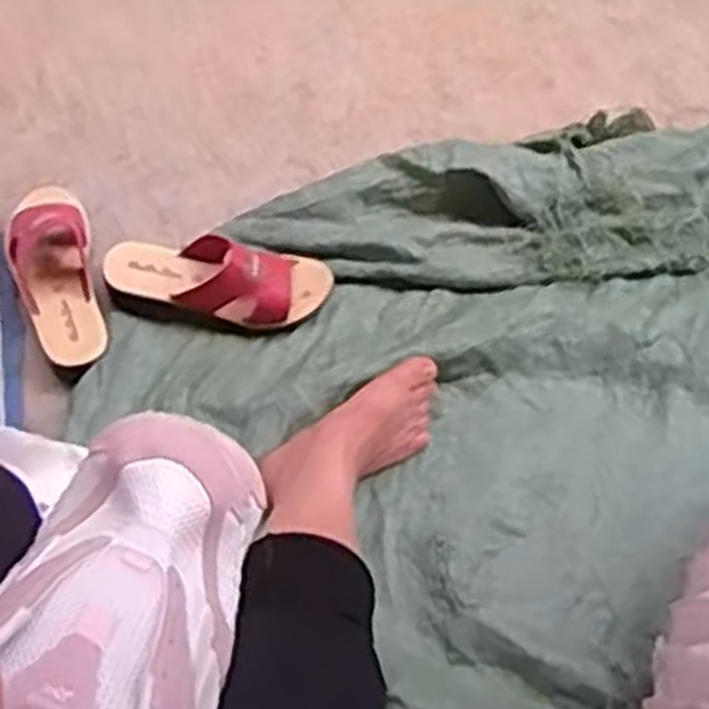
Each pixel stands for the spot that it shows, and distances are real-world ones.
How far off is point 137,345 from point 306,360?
169 mm

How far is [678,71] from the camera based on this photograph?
1.40 meters

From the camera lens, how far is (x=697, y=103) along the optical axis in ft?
4.51

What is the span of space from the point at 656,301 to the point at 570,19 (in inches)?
18.53

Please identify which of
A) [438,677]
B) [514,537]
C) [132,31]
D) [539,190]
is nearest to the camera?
[438,677]

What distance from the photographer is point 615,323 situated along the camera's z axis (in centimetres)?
113.6

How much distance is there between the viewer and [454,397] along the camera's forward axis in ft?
3.55

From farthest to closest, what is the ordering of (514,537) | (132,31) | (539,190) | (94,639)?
(132,31), (539,190), (514,537), (94,639)

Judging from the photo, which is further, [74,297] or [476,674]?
[74,297]

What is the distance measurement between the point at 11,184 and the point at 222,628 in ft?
2.37

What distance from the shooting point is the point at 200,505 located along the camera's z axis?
1.944 feet

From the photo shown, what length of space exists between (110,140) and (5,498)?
70.5 cm

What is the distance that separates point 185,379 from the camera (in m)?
1.05

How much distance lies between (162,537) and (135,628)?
0.06 metres

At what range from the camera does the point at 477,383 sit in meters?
1.09

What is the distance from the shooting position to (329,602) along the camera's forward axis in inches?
26.21

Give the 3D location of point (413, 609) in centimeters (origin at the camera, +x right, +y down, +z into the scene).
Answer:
(5.1, 22.6, 96.0)

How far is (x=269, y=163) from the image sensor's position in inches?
48.41

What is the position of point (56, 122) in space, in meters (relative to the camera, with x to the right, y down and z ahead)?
(-0.343, -0.267, 1.212)

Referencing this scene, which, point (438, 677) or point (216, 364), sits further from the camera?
point (216, 364)

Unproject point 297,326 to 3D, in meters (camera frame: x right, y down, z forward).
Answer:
(-0.060, -0.029, 1.107)

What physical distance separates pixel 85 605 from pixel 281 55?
953 mm
